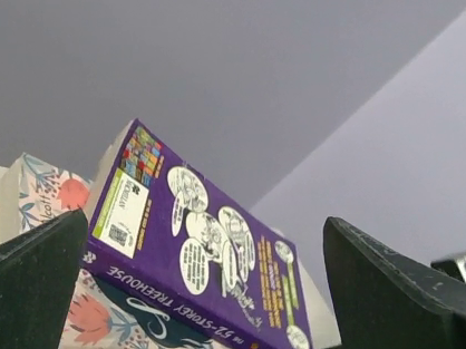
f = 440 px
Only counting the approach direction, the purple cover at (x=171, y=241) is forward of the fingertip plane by 7.1 cm.
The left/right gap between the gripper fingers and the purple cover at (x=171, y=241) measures 2.8 cm to the left.
